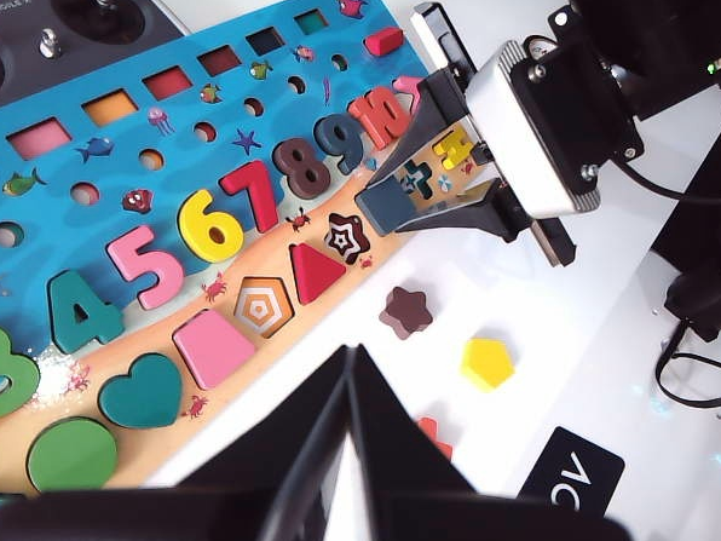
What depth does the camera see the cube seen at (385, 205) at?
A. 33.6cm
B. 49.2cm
A
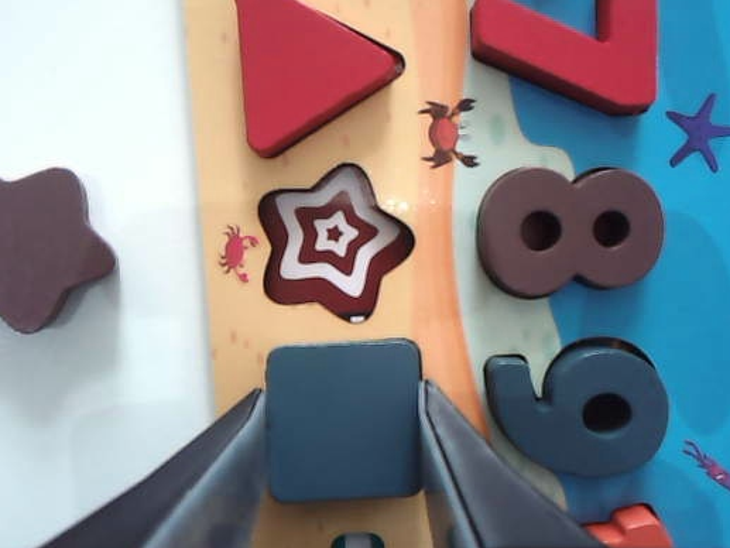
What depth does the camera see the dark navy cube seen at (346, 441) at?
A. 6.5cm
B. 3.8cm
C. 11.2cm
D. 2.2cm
C
